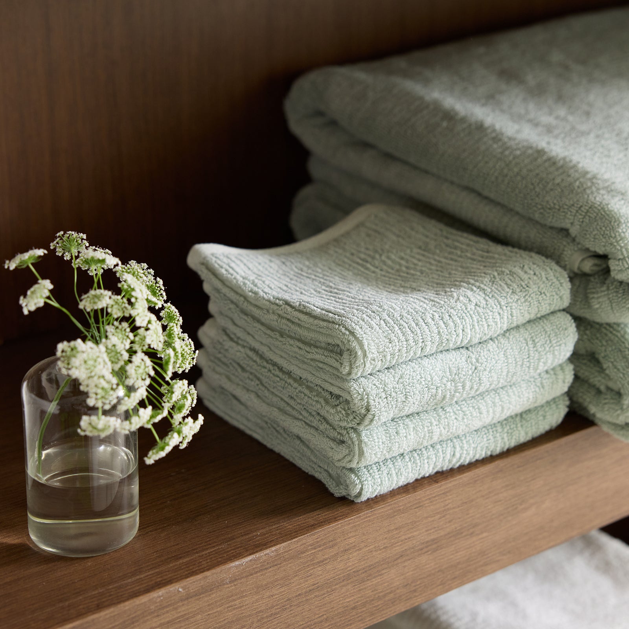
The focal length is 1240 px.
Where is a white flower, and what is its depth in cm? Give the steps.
Pixel: (90, 371)
Edges: (66, 341), (115, 403)
Apparent size = √((115 - 66)² + (403 - 341)²) = 79 px
True size ≈ 3.9 cm
Depth = focal length × true size / apparent size = 1240 × 3.9 / 79 = 61.2 cm
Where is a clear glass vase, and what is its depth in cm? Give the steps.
Pixel: (75, 470)
Edges: (41, 362), (101, 553)
Apparent size = √((101 - 41)² + (553 - 362)²) = 200 px
True size ≈ 10.7 cm
Depth = focal length × true size / apparent size = 1240 × 10.7 / 200 = 66.3 cm
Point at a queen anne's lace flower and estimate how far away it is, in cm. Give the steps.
Pixel: (121, 346)
Edges: (61, 231), (180, 446)
Apparent size = √((180 - 61)² + (446 - 231)²) = 246 px
True size ≈ 12.5 cm
Depth = focal length × true size / apparent size = 1240 × 12.5 / 246 = 63.0 cm
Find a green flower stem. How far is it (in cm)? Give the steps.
Pixel: (46, 421)
Edges: (37, 475), (67, 378)
Apparent size = √((67 - 37)² + (475 - 378)²) = 102 px
True size ≈ 5.3 cm
Depth = focal length × true size / apparent size = 1240 × 5.3 / 102 = 64.4 cm
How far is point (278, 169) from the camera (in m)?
0.991
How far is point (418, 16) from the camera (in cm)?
101.5
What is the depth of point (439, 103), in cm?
87.2
